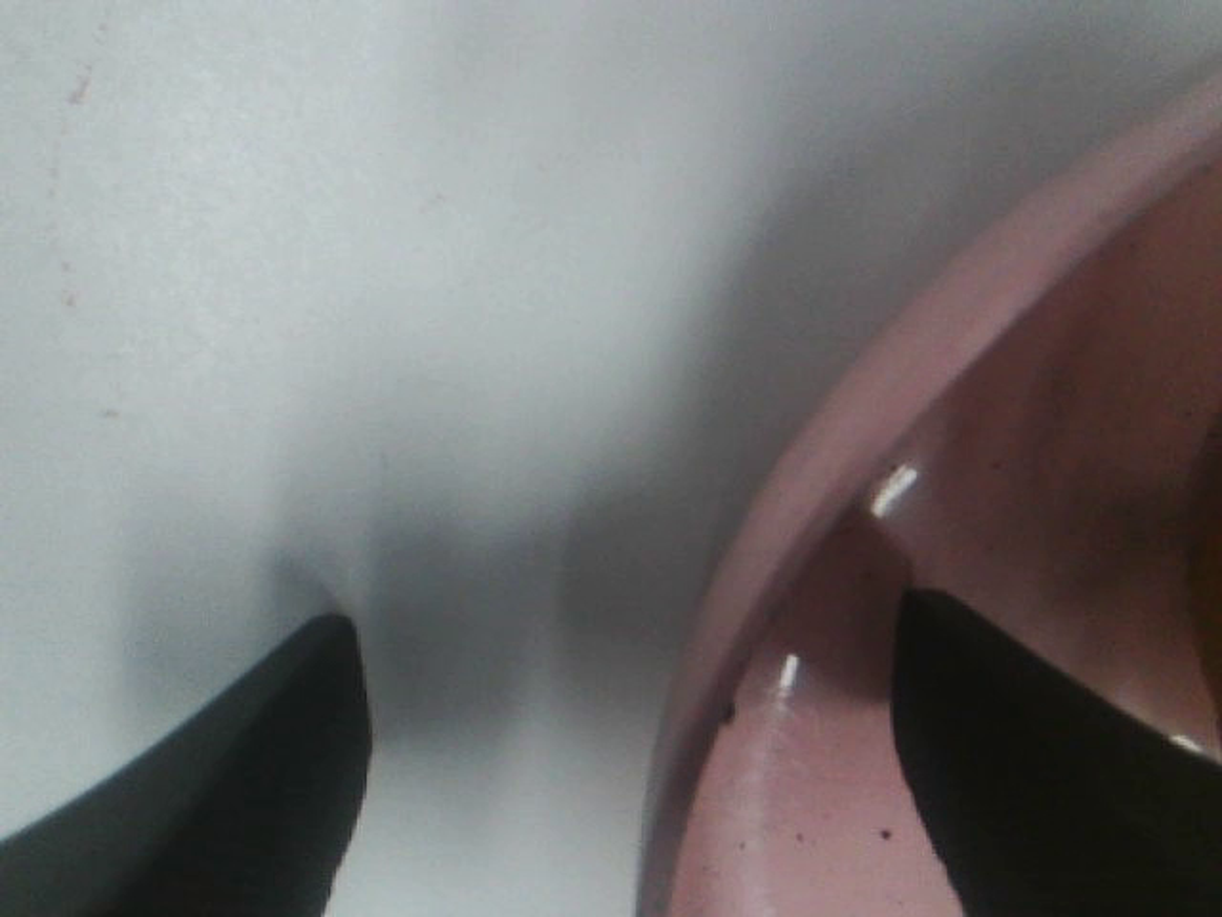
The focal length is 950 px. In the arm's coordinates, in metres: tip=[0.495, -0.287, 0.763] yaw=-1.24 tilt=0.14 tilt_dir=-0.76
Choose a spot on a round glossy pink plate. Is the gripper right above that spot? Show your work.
Round glossy pink plate: at (757, 562)
Going straight down, the gripper lands at: (614, 671)
Error right in the picture ≈ 0.016 m
Error up in the picture ≈ 0.017 m
Picture right, in the arm's axes = (cos(yaw), sin(yaw)) = (cos(-1.24), sin(-1.24)) = (0.325, -0.946)
Picture up, in the arm's axes = (-sin(yaw), cos(yaw)) = (0.946, 0.325)
Move = error right × picture right + error up × picture up = 0.016 × (0.325, -0.946) + 0.017 × (0.946, 0.325) = (0.021, -0.010) m
Target = tip + move = (0.495, -0.287) + (0.021, -0.010) = (0.516, -0.297) m
Distance to move = √(0.021² + (-0.010)²) = 0.023 m
Lined up (within 0.02 m)? 0.023 ≥ 0.02, so no
